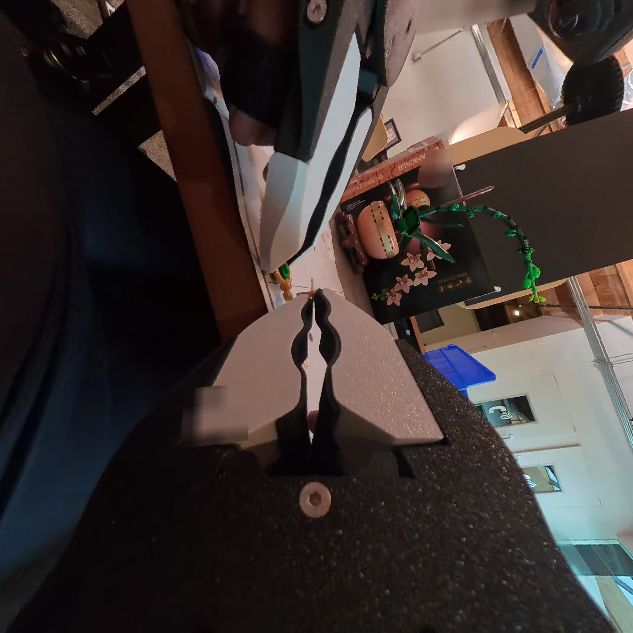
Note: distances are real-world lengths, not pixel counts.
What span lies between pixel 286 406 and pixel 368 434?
2.2cm

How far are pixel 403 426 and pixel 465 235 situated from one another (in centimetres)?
44.9

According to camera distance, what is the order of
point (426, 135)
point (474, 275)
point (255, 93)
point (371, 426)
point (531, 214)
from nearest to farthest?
point (371, 426) < point (255, 93) < point (474, 275) < point (531, 214) < point (426, 135)

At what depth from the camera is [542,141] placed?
20.93 inches

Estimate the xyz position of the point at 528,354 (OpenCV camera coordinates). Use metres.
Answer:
(3.259, 0.581, 4.086)

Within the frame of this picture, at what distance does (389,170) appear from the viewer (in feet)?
1.511

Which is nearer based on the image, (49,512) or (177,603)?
(177,603)

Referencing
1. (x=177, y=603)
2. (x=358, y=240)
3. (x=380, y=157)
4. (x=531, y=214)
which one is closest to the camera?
(x=177, y=603)

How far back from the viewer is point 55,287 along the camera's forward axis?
0.112 meters

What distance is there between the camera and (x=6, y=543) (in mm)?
105

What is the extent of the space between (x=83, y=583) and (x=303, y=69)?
0.130 metres

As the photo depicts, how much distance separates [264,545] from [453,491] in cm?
3.8

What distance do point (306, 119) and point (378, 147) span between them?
228.1 cm

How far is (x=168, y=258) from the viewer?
23.4cm

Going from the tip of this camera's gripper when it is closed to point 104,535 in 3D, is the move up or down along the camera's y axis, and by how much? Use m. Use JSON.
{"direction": "down", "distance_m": 0.050}

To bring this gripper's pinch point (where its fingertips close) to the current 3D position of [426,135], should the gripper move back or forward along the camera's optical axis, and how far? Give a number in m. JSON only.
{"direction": "forward", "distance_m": 4.370}

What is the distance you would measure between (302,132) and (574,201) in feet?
2.243

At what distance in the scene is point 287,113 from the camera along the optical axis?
9.5 cm

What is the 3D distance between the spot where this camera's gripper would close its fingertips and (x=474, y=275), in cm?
38.4

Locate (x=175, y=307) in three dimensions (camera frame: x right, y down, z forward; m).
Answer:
(-0.114, -0.008, 0.215)

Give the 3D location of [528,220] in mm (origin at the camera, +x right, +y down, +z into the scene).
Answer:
(419, -190, 525)

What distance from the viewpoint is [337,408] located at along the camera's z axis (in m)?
0.070

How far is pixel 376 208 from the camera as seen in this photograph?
1.167ft

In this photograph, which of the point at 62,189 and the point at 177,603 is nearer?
the point at 177,603

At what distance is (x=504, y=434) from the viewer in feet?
13.992

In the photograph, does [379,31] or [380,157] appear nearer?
[379,31]

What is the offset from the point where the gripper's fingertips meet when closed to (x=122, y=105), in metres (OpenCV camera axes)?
(-0.441, -0.470, 0.462)
